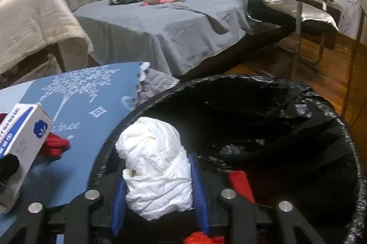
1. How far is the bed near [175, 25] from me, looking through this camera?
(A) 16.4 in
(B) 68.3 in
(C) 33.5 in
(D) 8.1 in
C
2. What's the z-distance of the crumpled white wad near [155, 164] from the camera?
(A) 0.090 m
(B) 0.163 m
A
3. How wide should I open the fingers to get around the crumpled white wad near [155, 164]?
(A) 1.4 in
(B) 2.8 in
A
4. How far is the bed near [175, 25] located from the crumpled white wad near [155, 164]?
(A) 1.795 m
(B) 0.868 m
B
